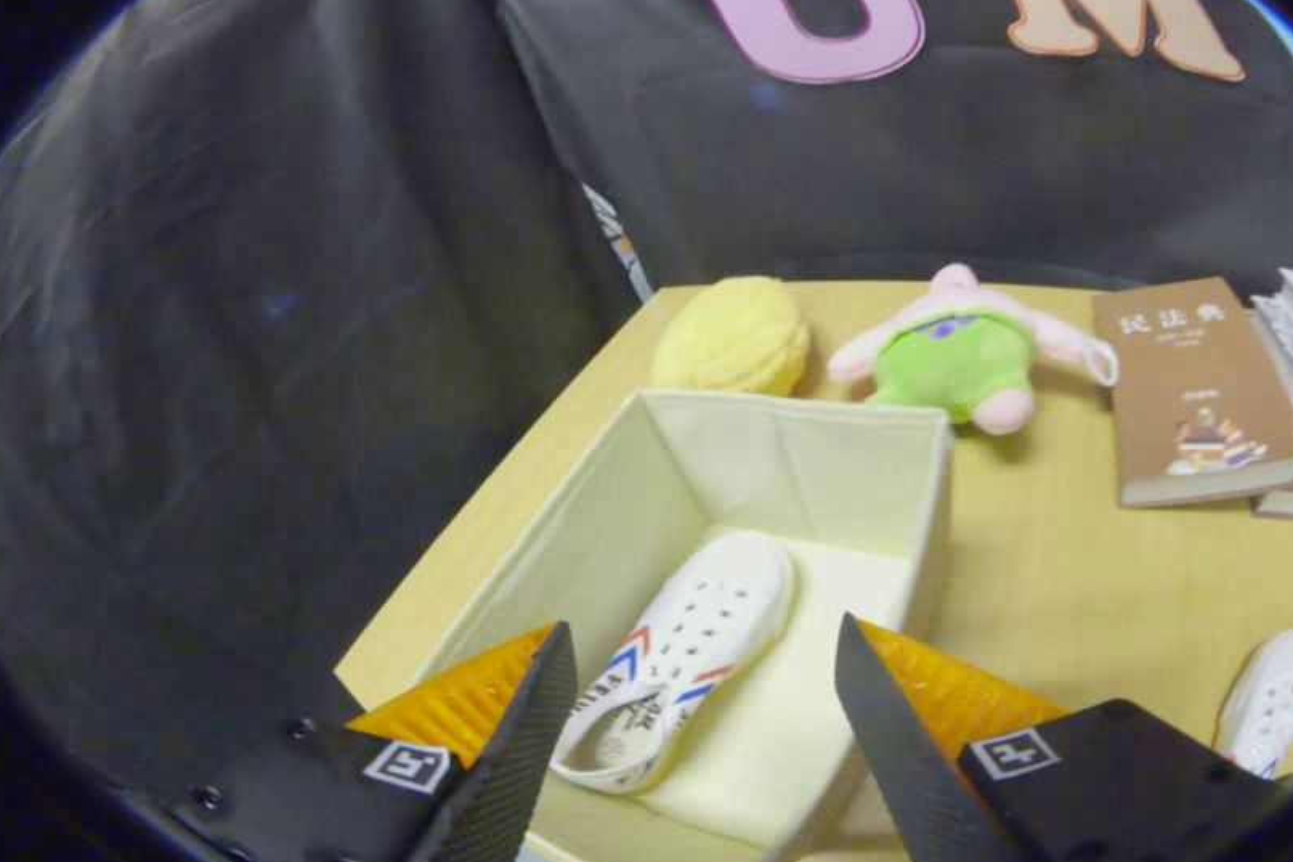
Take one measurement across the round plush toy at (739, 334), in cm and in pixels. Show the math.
Real size ≈ 15.6 cm
Edge pixels: (663, 330), (812, 338)
Size in pixels = √((812 − 663)² + (338 − 330)²) = 149 px
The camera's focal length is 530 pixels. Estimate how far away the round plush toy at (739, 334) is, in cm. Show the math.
Depth = focal length × real size / size in pixels = 530 × 15.6 / 149 = 55.5 cm
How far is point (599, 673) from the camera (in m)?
0.320
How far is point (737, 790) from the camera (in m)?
0.262
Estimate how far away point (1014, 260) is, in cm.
62.3
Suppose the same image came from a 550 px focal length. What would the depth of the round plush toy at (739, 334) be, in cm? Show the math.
Depth = focal length × real size / size in pixels = 550 × 15.6 / 149 = 57.6 cm
